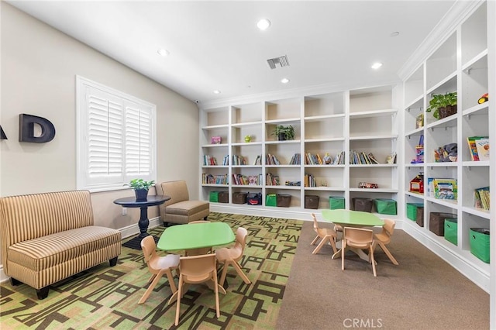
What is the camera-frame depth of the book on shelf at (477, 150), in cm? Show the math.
Edges: (478, 136), (478, 161)
Actual span across the view ~ 28.0 cm
Span in the image = 161 - 136 = 25 px
Focal length ~ 200 px
Distance = focal length * actual span / span in the image = 200 * 28.0 / 25 = 224.0 cm
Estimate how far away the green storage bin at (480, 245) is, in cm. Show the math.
Edges: (483, 228), (483, 262)
Actual span across the view ~ 36.9 cm
Span in the image = 262 - 228 = 34 px
Distance = focal length * actual span / span in the image = 200 * 36.9 / 34 = 217.1 cm
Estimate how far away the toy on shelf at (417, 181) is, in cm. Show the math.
Edges: (421, 172), (421, 193)
Actual span across the view ~ 38.2 cm
Span in the image = 193 - 172 = 21 px
Distance = focal length * actual span / span in the image = 200 * 38.2 / 21 = 363.8 cm
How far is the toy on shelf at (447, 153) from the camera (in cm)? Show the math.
Edges: (434, 152), (457, 152)
Actual span across the view ~ 32.4 cm
Span in the image = 457 - 434 = 23 px
Distance = focal length * actual span / span in the image = 200 * 32.4 / 23 = 281.7 cm
